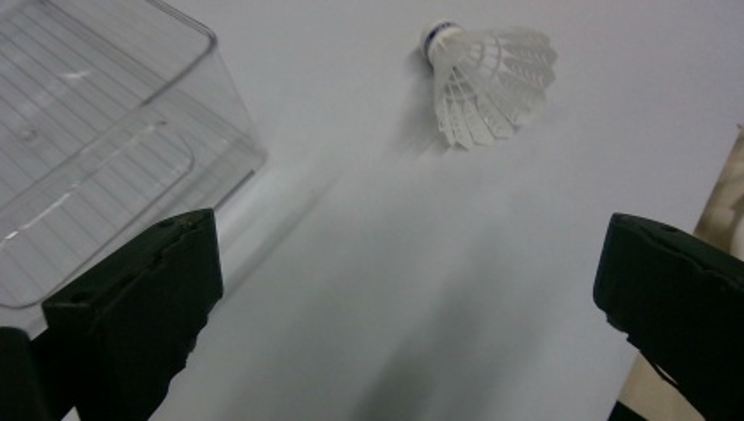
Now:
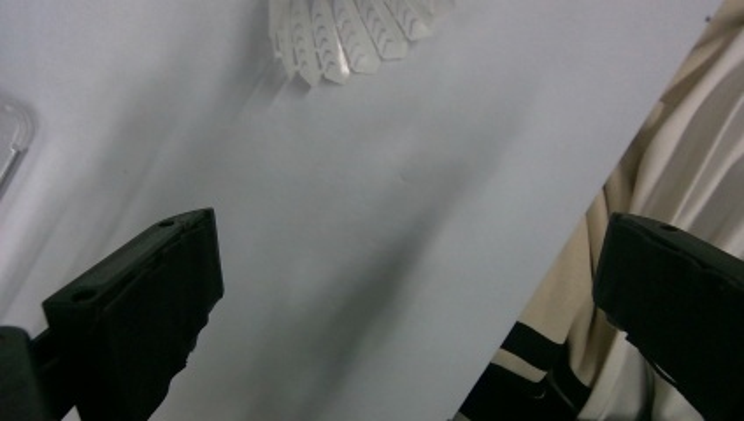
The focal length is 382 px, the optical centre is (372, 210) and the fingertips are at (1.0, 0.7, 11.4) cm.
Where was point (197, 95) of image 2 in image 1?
[370, 149]
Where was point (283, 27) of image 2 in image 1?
[438, 103]
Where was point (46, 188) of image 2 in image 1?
[257, 197]
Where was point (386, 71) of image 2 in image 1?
[499, 144]
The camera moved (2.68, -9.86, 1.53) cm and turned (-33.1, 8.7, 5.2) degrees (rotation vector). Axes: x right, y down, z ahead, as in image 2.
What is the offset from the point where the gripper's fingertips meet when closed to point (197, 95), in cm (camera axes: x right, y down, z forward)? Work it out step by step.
Match in image 1: (370, 149)
Lens distortion: small
Corrected for the turn = (370, 149) rotated by (33.1, -8.7, -5.2) degrees = (279, -136)
Shift in y = -136 - 95 = -231 px
Pixels from centre = -136 - 210 = -346 px
Depth = (focal length * move down - pixels from centre * move ahead) / shift = (382 * (-9.86) - (-346) * 1.53) / (-231) = (-3766.52 - (-529.38)) / (-231) = -3237.14 / (-231) = 14.0 cm
Right of the camera = (x - centre x) * depth / focal length = (197 - 372) * 14.0 / 382 = -6.4 cm
Down from the camera = (y - centre y) * depth / focal length = (95 - 210) * 14.0 / 382 = -4.2 cm
Offset = (right, down, depth) - fingertips = (-6.4, -4.2, 14.0) - (1.0, 0.7, 11.4) = (-7.4, -4.9, 2.6) cm
Between the fingers? no
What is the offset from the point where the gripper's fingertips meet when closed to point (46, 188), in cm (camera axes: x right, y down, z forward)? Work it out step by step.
Match in image 1: (257, 197)
Lens distortion: small
Corrected for the turn = (257, 197) rotated by (33.1, -8.7, -5.2) degrees = (142, -50)
Shift in y = -50 - 188 = -238 px
Pixels from centre = -50 - 210 = -260 px
Depth = (focal length * move down - pixels from centre * move ahead) / shift = (382 * (-9.86) - (-260) * 1.53) / (-238) = (-3766.52 - (-397.8)) / (-238) = -3368.72 / (-238) = 14.2 cm
Right of the camera = (x - centre x) * depth / focal length = (46 - 372) * 14.2 / 382 = -12.1 cm
Down from the camera = (y - centre y) * depth / focal length = (188 - 210) * 14.2 / 382 = -0.8 cm
Offset = (right, down, depth) - fingertips = (-12.1, -0.8, 14.2) - (1.0, 0.7, 11.4) = (-13.1, -1.5, 2.8) cm
Between the fingers? no
